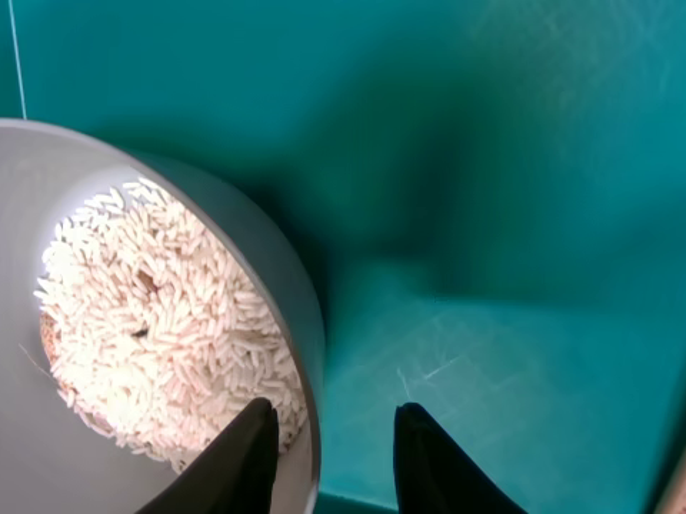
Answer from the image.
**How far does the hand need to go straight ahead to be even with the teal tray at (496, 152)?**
3.8 cm

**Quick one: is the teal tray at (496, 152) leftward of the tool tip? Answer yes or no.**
No

